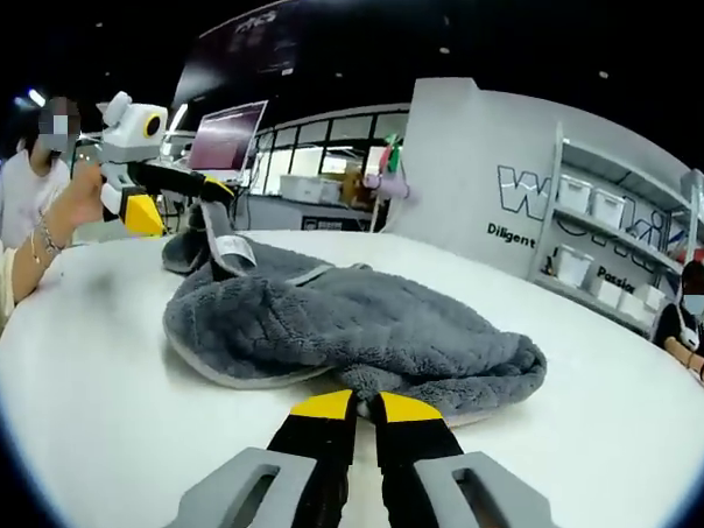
1. Determine whether the spot at (273, 291) is positioned at a distance of less than 40cm from the camera. True or false?
true
2. please estimate depth for the grey towel @ (358, 322)
around 16cm
3. Quick sanity check: the spot at (238, 118) more than 30cm out from the camera? True or false?
true
4. How much is the distance from the grey towel @ (358, 322) to the spot at (426, 132)?
around 285cm
5. Can you measure the spot at (512, 145) to the spot at (238, 118)?
around 256cm
